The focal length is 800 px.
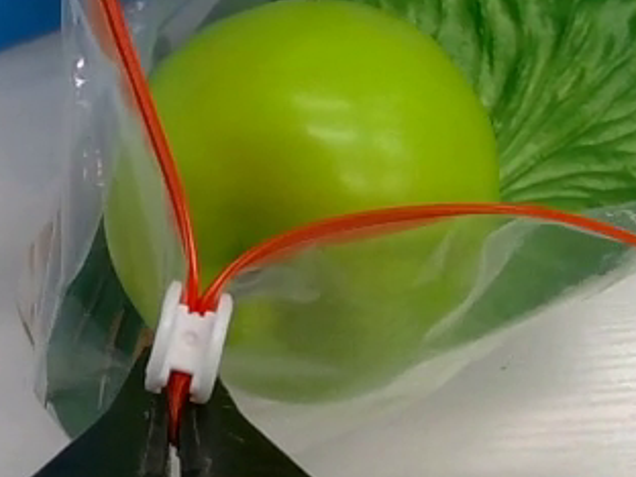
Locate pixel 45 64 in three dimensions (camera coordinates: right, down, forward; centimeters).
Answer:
(-14.2, -9.1, 40.1)

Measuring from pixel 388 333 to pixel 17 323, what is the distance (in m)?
0.247

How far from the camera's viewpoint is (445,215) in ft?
0.475

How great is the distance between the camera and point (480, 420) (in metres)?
0.323

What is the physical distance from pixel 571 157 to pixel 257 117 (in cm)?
8.2

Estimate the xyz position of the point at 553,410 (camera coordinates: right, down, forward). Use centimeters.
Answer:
(9.0, 6.7, 32.1)

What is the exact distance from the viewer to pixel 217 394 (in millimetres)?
117

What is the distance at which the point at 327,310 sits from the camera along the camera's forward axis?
0.502ft

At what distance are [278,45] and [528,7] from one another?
71 mm

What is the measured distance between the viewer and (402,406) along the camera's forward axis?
327 millimetres

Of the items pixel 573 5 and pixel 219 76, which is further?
pixel 573 5

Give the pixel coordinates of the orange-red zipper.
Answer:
[143, 107]

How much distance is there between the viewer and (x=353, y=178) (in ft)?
0.475

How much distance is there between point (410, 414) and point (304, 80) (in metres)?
0.208

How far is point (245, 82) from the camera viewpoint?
148 millimetres

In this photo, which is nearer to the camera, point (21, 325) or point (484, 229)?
point (484, 229)

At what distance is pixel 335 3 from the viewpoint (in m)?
0.163

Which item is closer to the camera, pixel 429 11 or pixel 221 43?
pixel 221 43

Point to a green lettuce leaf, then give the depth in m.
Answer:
[598,41], 0.194 m
